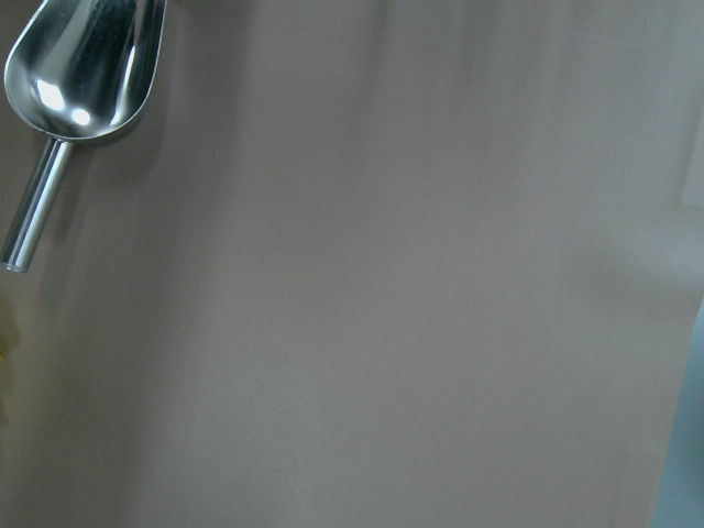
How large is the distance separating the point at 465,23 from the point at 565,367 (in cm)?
29.0

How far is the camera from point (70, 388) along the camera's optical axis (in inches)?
15.71

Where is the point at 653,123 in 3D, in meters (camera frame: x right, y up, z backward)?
(0.245, 0.113, -0.414)

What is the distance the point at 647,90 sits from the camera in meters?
0.41

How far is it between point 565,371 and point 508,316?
68 millimetres

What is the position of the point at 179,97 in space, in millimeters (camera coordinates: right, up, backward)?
(-134, 127, -392)

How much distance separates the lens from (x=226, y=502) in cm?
41.1

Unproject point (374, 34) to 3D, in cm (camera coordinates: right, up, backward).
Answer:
(1.7, 17.8, -39.7)

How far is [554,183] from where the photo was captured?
412 millimetres

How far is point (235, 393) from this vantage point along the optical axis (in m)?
0.41

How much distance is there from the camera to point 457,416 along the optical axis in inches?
16.45

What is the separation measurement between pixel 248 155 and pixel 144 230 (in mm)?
99

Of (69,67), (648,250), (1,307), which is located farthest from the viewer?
(648,250)

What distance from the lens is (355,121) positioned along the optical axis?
0.40m

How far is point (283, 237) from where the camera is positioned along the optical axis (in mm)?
402

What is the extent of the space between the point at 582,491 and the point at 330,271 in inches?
11.11

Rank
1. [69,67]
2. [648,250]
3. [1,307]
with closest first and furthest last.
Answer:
[69,67] < [1,307] < [648,250]

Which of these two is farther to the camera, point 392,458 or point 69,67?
point 392,458

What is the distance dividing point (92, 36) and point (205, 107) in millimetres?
90

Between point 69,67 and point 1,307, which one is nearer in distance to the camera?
point 69,67

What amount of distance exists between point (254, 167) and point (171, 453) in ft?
0.78

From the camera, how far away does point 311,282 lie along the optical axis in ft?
1.33
